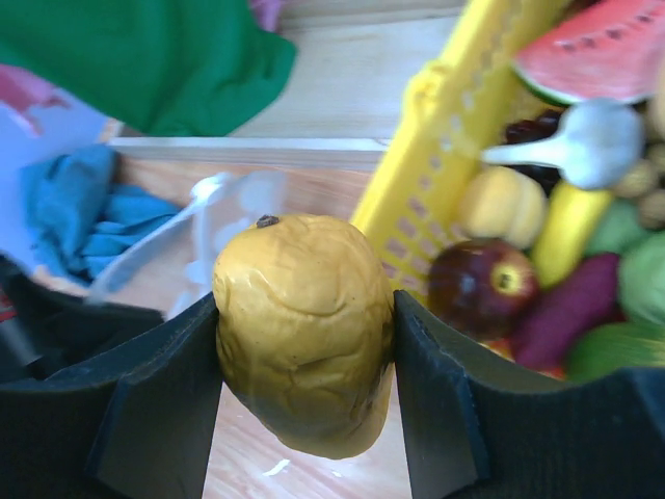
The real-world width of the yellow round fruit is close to 5cm.
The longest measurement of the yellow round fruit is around 8cm.
